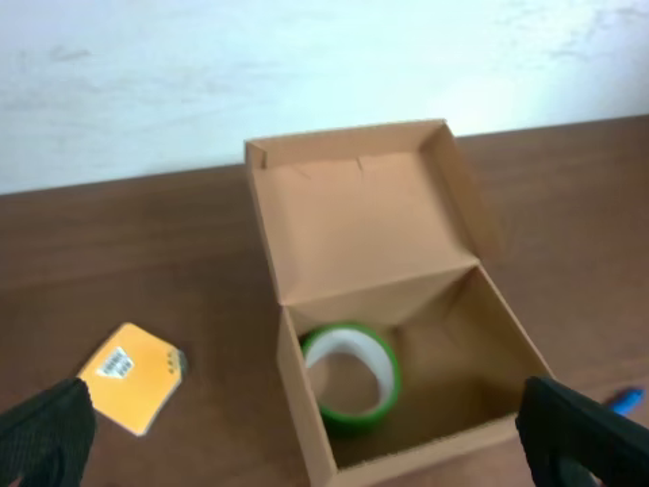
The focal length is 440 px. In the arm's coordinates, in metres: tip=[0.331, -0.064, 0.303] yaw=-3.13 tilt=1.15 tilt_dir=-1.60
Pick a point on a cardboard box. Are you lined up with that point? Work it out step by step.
Cardboard box: pixel (379, 227)
Going straight down, the gripper lands: below the picture
Offset right in the picture ~ 0.081 m
Offset up in the picture ~ 0.238 m
Picture right, in the arm's axes = (cos(yaw), sin(yaw)) = (cos(-3.13), sin(-3.13)) = (-1.000, -0.012)
Picture up, in the arm's axes = (-sin(yaw), cos(yaw)) = (0.012, -1.000)
Move = offset right * picture right + offset up * picture up = 0.081 * (-1.000, -0.012) + 0.238 * (0.012, -1.000) = (-0.078, -0.239) m
Target = tip + move = (0.331, -0.064) + (-0.078, -0.239) = (0.253, -0.303) m
Distance to move = sqrt((-0.078)**2 + (-0.239)**2) = 0.251 m
Lined up (within 0.02 m)? 0.251 >= 0.02, so no
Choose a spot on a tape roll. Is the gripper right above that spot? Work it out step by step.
Tape roll: pixel (348, 338)
Going straight down, the gripper lands: below the picture
Offset right in the picture ~ 0.060 m
Offset up in the picture ~ 0.164 m
Picture right, in the arm's axes = (cos(yaw), sin(yaw)) = (cos(-3.13), sin(-3.13)) = (-1.000, -0.012)
Picture up, in the arm's axes = (-sin(yaw), cos(yaw)) = (0.012, -1.000)
Move = offset right * picture right + offset up * picture up = 0.060 * (-1.000, -0.012) + 0.164 * (0.012, -1.000) = (-0.058, -0.165) m
Target = tip + move = (0.331, -0.064) + (-0.058, -0.165) = (0.273, -0.229) m
Distance to move = sqrt((-0.058)**2 + (-0.165)**2) = 0.175 m
Lined up (within 0.02 m)? 0.175 >= 0.02, so no
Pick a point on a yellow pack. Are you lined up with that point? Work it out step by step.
Yellow pack: pixel (131, 372)
Going straight down, the gripper lands: below the picture
Offset right in the picture ~ -0.137 m
Offset up in the picture ~ 0.131 m
Picture right, in the arm's axes = (cos(yaw), sin(yaw)) = (cos(-3.13), sin(-3.13)) = (-1.000, -0.012)
Picture up, in the arm's axes = (-sin(yaw), cos(yaw)) = (0.012, -1.000)
Move = offset right * picture right + offset up * picture up = -0.137 * (-1.000, -0.012) + 0.131 * (0.012, -1.000) = (0.139, -0.129) m
Target = tip + move = (0.331, -0.064) + (0.139, -0.129) = (0.470, -0.193) m
Distance to move = sqrt(0.139**2 + (-0.129)**2) = 0.190 m
Lined up (within 0.02 m)? 0.190 >= 0.02, so no
